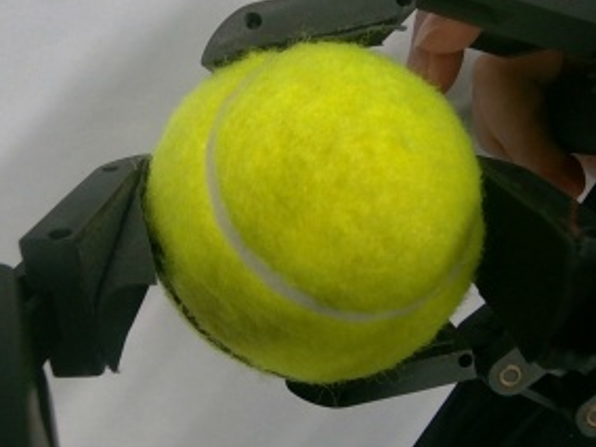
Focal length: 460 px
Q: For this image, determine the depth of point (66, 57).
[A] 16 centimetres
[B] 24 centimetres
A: [A] 16 centimetres
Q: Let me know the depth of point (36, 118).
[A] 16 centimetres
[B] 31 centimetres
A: [A] 16 centimetres
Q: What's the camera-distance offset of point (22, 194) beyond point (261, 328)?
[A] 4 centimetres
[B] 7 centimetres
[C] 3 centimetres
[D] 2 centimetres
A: [B] 7 centimetres
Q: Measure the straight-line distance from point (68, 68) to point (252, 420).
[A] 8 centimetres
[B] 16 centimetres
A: [B] 16 centimetres
